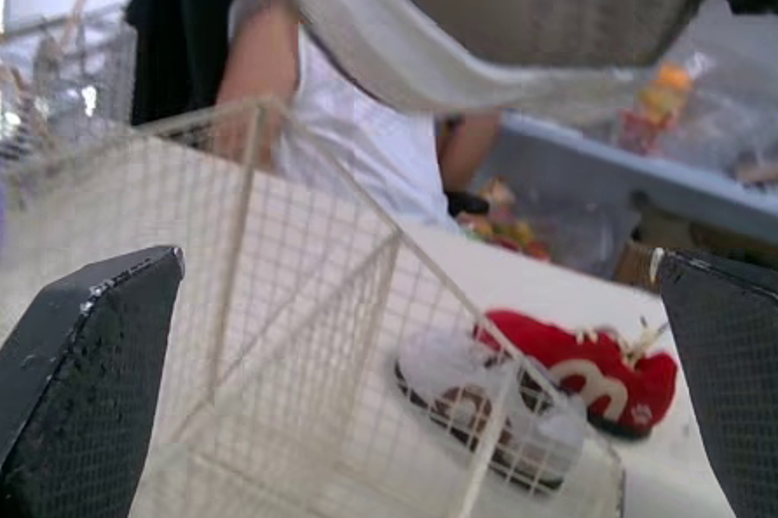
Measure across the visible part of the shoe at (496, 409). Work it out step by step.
Physical size ≈ 15.0 cm
Edge pixels: (401, 348), (574, 459)
Size in the image = √((574 - 401)² + (459 - 348)²) = 206 px
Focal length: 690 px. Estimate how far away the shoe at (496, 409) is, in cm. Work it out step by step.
Distance = focal length × physical size / size in the image = 690 × 15.0 / 206 = 50.2 cm
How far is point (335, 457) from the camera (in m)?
0.411
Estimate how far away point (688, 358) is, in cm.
9.5
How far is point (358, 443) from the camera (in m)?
0.436
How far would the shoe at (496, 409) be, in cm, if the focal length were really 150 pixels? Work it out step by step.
Distance = focal length × physical size / size in the image = 150 × 15.0 / 206 = 10.9 cm
